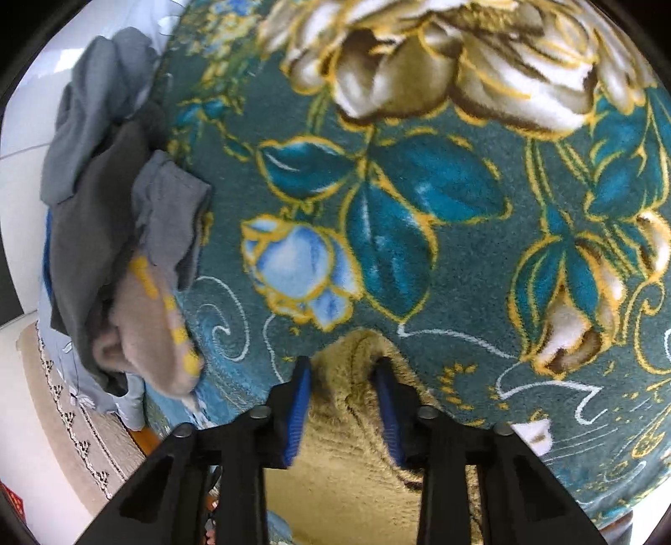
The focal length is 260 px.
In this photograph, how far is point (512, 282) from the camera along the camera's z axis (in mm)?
89

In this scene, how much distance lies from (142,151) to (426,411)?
0.898 feet

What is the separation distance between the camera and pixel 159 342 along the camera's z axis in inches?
9.11

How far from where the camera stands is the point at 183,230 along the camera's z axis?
0.169 metres

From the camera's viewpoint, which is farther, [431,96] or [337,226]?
[337,226]

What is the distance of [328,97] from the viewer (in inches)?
3.88

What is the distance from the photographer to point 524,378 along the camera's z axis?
9.6 cm

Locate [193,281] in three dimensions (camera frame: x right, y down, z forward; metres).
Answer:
(-0.131, -0.013, 0.205)

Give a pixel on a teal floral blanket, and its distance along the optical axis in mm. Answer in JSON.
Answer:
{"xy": [419, 260], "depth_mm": 107}

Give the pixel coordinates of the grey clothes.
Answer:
[96,176]

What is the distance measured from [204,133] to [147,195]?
0.233 ft

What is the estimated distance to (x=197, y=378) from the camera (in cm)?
26.0

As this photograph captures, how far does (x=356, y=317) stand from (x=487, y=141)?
0.344ft

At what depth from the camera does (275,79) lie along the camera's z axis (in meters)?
0.106

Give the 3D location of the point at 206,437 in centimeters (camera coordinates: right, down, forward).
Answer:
(-4.3, 4.6, 6.7)

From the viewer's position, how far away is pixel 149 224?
0.173 metres

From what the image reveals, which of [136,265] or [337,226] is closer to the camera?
[337,226]

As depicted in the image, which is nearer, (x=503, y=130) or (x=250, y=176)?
(x=503, y=130)

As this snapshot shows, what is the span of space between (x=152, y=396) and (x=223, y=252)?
0.665 metres
